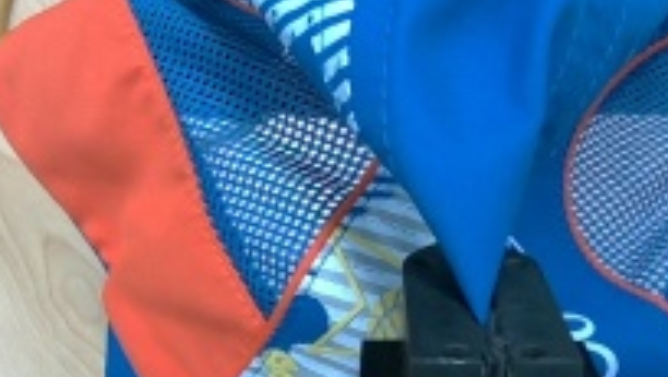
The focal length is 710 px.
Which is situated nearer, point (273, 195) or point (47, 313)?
point (273, 195)

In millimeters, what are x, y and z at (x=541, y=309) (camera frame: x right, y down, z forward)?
(28, 16, 91)

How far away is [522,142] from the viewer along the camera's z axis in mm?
109

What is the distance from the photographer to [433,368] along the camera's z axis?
0.265 ft

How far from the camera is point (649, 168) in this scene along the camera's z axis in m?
0.139

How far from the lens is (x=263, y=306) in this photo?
0.138 m

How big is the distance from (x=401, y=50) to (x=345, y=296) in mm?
49

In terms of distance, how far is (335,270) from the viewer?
136 mm

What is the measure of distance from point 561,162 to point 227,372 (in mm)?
77

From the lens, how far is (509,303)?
9.3 cm

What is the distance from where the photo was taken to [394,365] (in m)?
0.092

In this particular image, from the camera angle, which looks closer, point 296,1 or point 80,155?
point 296,1

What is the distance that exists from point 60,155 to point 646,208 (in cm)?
12.1

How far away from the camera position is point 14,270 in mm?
312

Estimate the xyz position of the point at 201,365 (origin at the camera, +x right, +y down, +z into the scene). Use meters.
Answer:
(-0.026, 0.035, 0.140)

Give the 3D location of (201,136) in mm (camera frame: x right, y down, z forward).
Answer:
(-26, -10, 147)

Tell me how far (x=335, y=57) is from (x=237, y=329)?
0.190ft

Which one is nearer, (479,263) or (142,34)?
(479,263)

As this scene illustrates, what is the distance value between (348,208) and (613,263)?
5.3 cm

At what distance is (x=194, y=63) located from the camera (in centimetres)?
15.0

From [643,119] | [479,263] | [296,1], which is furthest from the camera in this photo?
[643,119]

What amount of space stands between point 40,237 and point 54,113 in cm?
18.0

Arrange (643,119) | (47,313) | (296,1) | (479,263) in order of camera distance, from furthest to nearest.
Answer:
(47,313) → (643,119) → (296,1) → (479,263)
